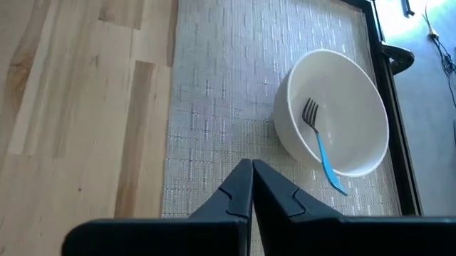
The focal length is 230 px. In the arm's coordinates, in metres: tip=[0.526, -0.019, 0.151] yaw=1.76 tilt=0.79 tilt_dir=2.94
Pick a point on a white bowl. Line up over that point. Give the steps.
White bowl: pixel (356, 128)
Where the gripper would land: (189, 194)
Error right in the picture ≈ 0.208 m
Error up in the picture ≈ 0.086 m
Picture right, in the arm's axes = (cos(yaw), sin(yaw)) = (cos(1.76), sin(1.76)) = (-0.188, 0.982)
Picture up, in the arm's axes = (-sin(yaw), cos(yaw)) = (-0.982, -0.188)
Move = error right × picture right + error up × picture up = 0.208 × (-0.188, 0.982) + 0.086 × (-0.982, -0.188) = (-0.124, 0.188) m
Goal = tip + move = (0.526, -0.019) + (-0.124, 0.188) = (0.402, 0.169) m
Length of the move = √((-0.124)² + 0.188²) = 0.225 m
Lined up already (within 0.02 m)? 0.225 ≥ 0.02, so no
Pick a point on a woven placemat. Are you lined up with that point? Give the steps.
Woven placemat: pixel (214, 107)
Where the gripper would land: (189, 194)
Error right in the picture ≈ 0.023 m
Error up in the picture ≈ 0.103 m
Picture right, in the arm's axes = (cos(yaw), sin(yaw)) = (cos(1.76), sin(1.76)) = (-0.188, 0.982)
Picture up, in the arm's axes = (-sin(yaw), cos(yaw)) = (-0.982, -0.188)
Move = error right × picture right + error up × picture up = 0.023 × (-0.188, 0.982) + 0.103 × (-0.982, -0.188) = (-0.105, 0.003) m
Goal = tip + move = (0.526, -0.019) + (-0.105, 0.003) = (0.421, -0.016) m
Length of the move = √((-0.105)² + 0.003²) = 0.105 m
Lined up (within 0.02 m)? 0.105 ≥ 0.02, so no
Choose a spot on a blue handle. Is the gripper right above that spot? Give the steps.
Blue handle: pixel (317, 135)
Where the gripper would land: (189, 194)
Error right in the picture ≈ 0.139 m
Error up in the picture ≈ 0.068 m
Picture right, in the arm's axes = (cos(yaw), sin(yaw)) = (cos(1.76), sin(1.76)) = (-0.188, 0.982)
Picture up, in the arm's axes = (-sin(yaw), cos(yaw)) = (-0.982, -0.188)
Move = error right × picture right + error up × picture up = 0.139 × (-0.188, 0.982) + 0.068 × (-0.982, -0.188) = (-0.093, 0.124) m
Goal = tip + move = (0.526, -0.019) + (-0.093, 0.124) = (0.433, 0.105) m
Length of the move = √((-0.093)² + 0.124²) = 0.155 m
Lined up (within 0.02 m)? 0.155 ≥ 0.02, so no
